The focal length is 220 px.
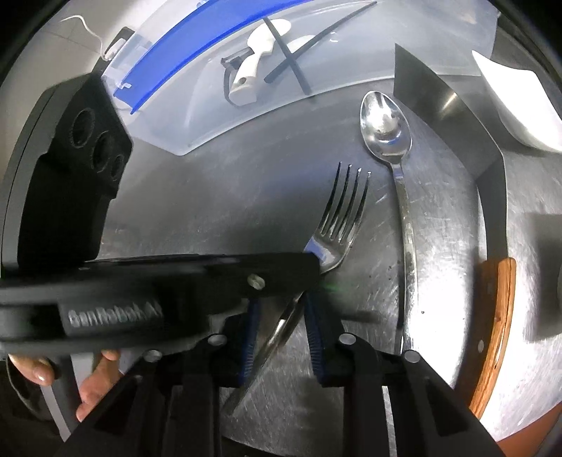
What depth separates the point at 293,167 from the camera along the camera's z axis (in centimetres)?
14.0

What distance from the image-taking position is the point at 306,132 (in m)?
0.140

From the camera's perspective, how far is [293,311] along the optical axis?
12.2 cm

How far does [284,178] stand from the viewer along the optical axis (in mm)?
142

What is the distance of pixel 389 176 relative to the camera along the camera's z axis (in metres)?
0.113

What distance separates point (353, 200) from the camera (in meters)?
0.120

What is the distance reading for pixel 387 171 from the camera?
11.4cm

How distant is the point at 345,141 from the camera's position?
0.127 m
